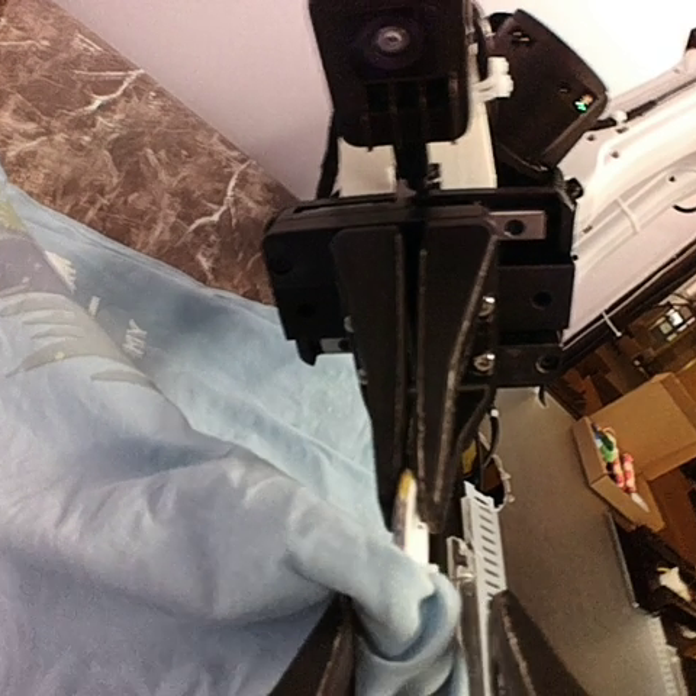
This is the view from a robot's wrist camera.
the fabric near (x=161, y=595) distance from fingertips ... 6.8 cm.
